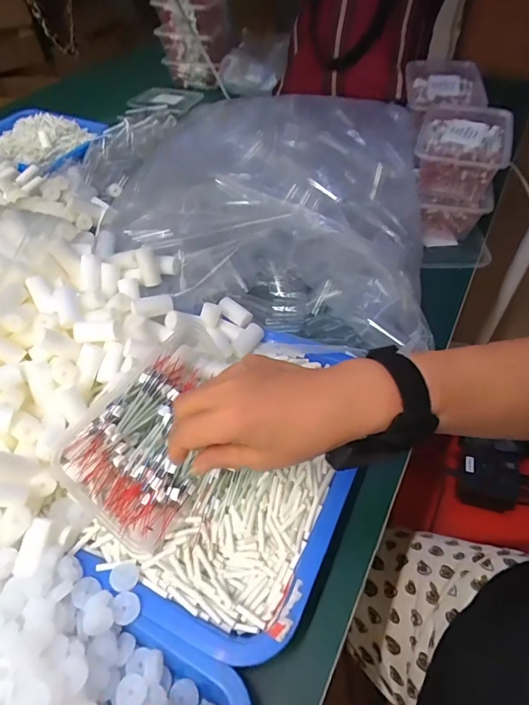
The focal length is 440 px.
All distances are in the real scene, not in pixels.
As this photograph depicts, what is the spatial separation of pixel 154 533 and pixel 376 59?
0.757 meters

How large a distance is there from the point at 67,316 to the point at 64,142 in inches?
24.21

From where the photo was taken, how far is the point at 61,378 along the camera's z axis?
401 mm

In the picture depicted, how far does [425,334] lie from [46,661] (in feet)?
1.391

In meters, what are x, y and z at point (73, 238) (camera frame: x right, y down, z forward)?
(-0.208, -0.125, 0.475)

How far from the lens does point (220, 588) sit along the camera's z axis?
34.2 centimetres

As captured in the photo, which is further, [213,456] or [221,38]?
[221,38]

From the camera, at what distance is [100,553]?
0.362 metres

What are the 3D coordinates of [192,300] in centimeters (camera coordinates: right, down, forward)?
(-8.2, -6.0, 49.7)

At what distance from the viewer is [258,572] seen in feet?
1.165

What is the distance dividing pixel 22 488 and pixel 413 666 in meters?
0.442

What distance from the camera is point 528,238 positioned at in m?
1.119

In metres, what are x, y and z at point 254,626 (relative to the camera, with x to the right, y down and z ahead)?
(-0.008, 0.205, 0.326)

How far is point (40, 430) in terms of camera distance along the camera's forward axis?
1.234ft

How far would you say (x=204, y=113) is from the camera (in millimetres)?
636

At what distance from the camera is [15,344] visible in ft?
1.389

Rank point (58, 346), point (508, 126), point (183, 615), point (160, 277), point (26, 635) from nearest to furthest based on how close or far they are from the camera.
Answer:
point (26, 635) < point (183, 615) < point (58, 346) < point (160, 277) < point (508, 126)

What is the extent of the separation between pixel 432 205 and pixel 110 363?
0.487m

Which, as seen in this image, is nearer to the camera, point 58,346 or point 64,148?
point 58,346

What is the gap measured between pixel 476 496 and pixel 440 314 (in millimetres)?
275

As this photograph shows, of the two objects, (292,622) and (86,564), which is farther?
(86,564)

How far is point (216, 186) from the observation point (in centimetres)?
55.8

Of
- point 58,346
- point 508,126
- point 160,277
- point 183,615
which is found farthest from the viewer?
point 508,126
